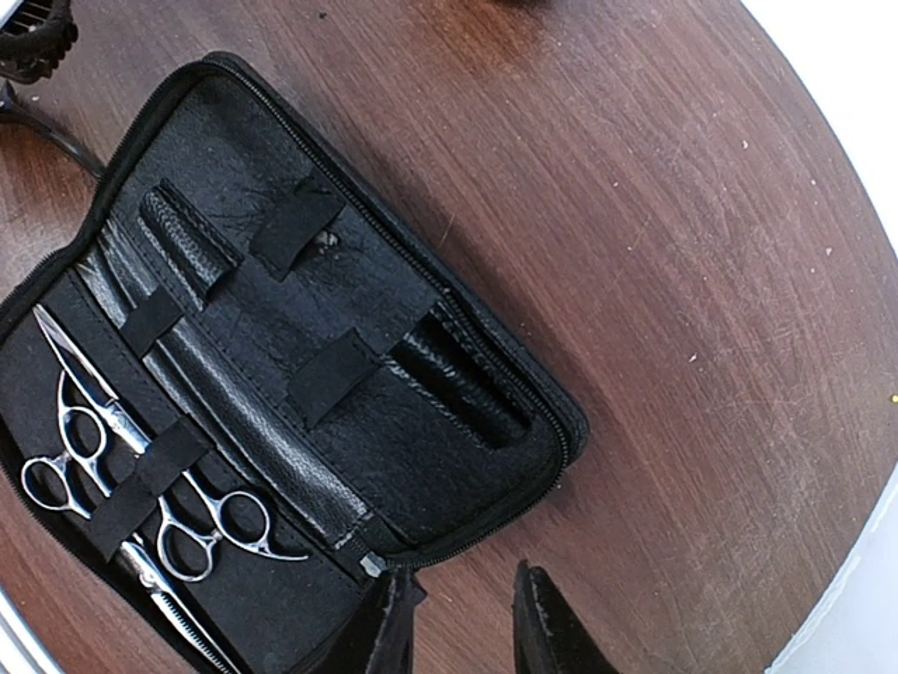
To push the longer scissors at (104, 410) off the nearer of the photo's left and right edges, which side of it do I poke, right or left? right
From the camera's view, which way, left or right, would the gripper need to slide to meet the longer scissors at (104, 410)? left
